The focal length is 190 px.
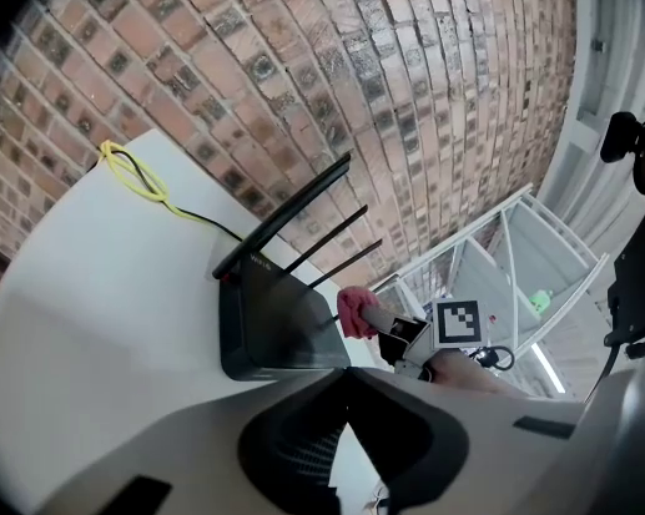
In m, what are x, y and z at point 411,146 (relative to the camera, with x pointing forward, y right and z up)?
(0.469, 0.245, 0.328)

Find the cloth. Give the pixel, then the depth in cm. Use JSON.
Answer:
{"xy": [351, 309], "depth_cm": 30.2}

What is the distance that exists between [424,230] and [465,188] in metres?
0.26

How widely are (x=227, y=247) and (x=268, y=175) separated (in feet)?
0.71

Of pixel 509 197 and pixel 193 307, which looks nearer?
pixel 193 307

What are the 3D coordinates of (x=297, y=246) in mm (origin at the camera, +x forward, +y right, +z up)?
(615, -81, 37)

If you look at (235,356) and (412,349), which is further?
(412,349)

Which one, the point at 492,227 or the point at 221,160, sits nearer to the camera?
the point at 221,160

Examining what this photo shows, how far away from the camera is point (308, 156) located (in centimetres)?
42.5

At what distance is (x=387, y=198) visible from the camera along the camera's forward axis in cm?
58.7

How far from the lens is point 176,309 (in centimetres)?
16.9

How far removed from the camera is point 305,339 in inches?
10.26

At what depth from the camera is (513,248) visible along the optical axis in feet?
3.09

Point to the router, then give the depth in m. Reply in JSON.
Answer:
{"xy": [270, 326], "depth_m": 0.214}

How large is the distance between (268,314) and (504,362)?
87.1 cm

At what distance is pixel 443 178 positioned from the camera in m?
0.59

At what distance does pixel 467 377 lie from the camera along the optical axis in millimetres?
164

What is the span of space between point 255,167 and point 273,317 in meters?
0.34

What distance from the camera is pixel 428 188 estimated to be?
1.981 ft
